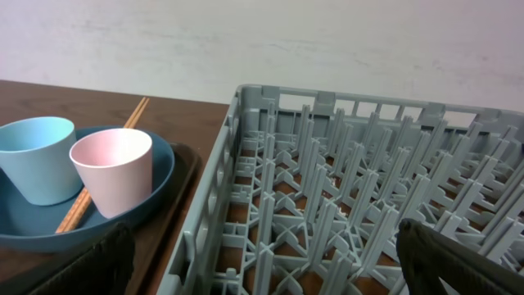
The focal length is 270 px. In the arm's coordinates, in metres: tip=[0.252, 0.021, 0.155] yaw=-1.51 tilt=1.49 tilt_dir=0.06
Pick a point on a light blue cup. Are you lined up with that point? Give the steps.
Light blue cup: pixel (37, 138)
Where the gripper would land if lowered vertically: below the image
Error right in the image ≈ -0.260 m
Error up in the image ≈ 0.206 m
Image right, in the arm's axes = (cos(yaw), sin(yaw)) = (cos(-1.51), sin(-1.51)) = (0.061, -0.998)
Image up, in the arm's axes = (-sin(yaw), cos(yaw)) = (0.998, 0.061)
Move = error right · image right + error up · image up = -0.260 · (0.061, -0.998) + 0.206 · (0.998, 0.061) = (0.190, 0.272) m
Goal = tip + move = (0.252, 0.021) + (0.190, 0.272) = (0.442, 0.293) m
Length of the move = √(0.190² + 0.272²) = 0.332 m
Lined up (within 0.02 m)? 0.332 ≥ 0.02, so no
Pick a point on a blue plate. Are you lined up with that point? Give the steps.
Blue plate: pixel (29, 221)
Where the gripper would land if lowered vertically: below the image
Error right in the image ≈ -0.242 m
Error up in the image ≈ 0.141 m
Image right, in the arm's axes = (cos(yaw), sin(yaw)) = (cos(-1.51), sin(-1.51)) = (0.061, -0.998)
Image up, in the arm's axes = (-sin(yaw), cos(yaw)) = (0.998, 0.061)
Move = error right · image right + error up · image up = -0.242 · (0.061, -0.998) + 0.141 · (0.998, 0.061) = (0.126, 0.250) m
Goal = tip + move = (0.252, 0.021) + (0.126, 0.250) = (0.378, 0.271) m
Length of the move = √(0.126² + 0.250²) = 0.280 m
Lined up (within 0.02 m)? 0.280 ≥ 0.02, so no
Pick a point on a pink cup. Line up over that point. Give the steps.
Pink cup: pixel (111, 155)
Where the gripper would land if lowered vertically: below the image
Error right in the image ≈ -0.167 m
Error up in the image ≈ 0.195 m
Image right, in the arm's axes = (cos(yaw), sin(yaw)) = (cos(-1.51), sin(-1.51)) = (0.061, -0.998)
Image up, in the arm's axes = (-sin(yaw), cos(yaw)) = (0.998, 0.061)
Move = error right · image right + error up · image up = -0.167 · (0.061, -0.998) + 0.195 · (0.998, 0.061) = (0.184, 0.179) m
Goal = tip + move = (0.252, 0.021) + (0.184, 0.179) = (0.436, 0.200) m
Length of the move = √(0.184² + 0.179²) = 0.257 m
Lined up already (within 0.02 m)? 0.257 ≥ 0.02, so no
